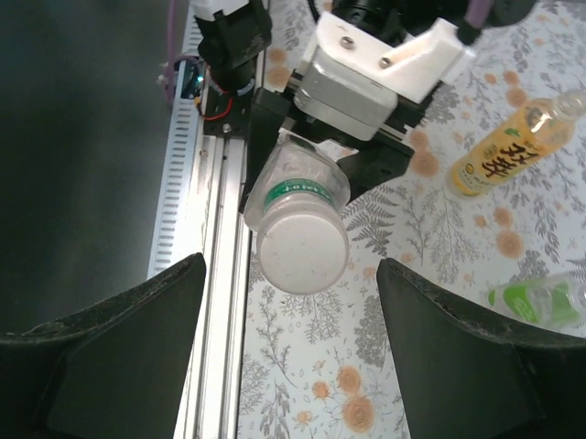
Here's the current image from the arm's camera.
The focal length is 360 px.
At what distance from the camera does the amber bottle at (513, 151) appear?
~41.2 centimetres
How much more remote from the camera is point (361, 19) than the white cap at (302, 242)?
~8.3 centimetres
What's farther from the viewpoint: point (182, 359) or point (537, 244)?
point (537, 244)
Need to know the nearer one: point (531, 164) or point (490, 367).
point (490, 367)
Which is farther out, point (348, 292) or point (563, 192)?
point (563, 192)
